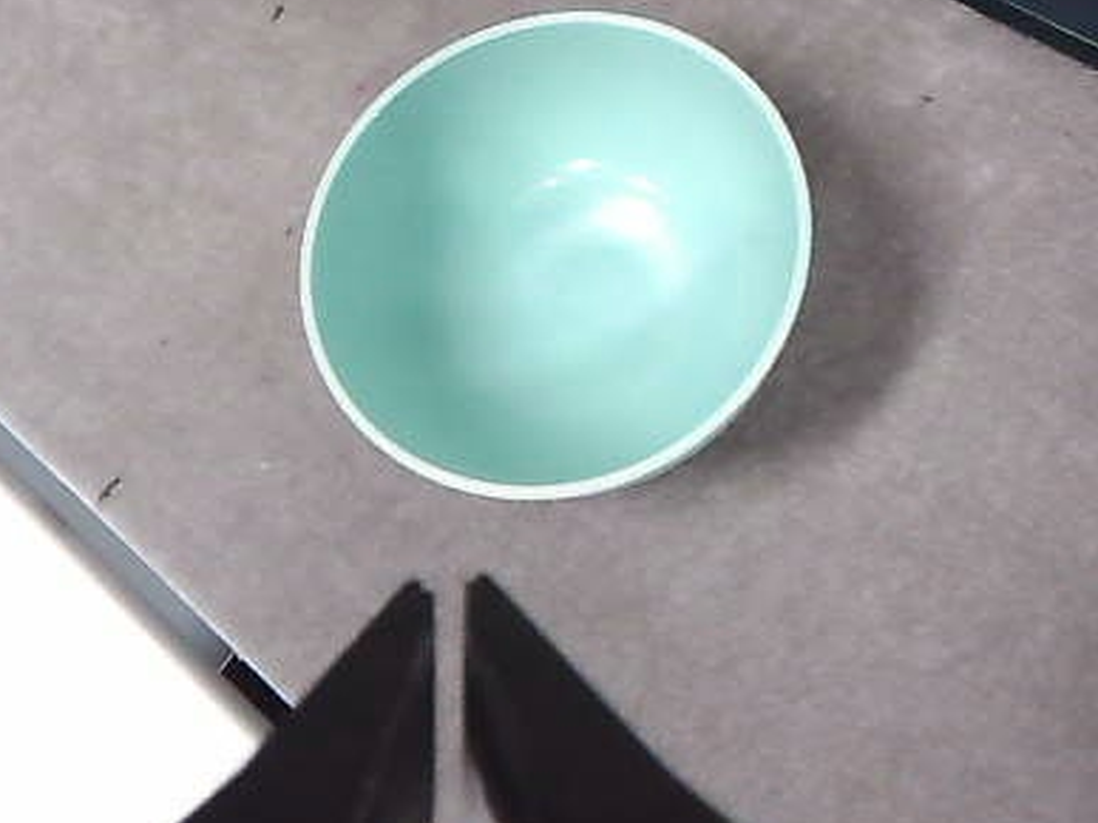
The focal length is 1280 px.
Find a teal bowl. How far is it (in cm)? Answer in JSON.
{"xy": [554, 253], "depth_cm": 34.5}
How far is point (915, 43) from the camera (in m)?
0.341
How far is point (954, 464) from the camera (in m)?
0.304
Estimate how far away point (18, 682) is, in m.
0.363
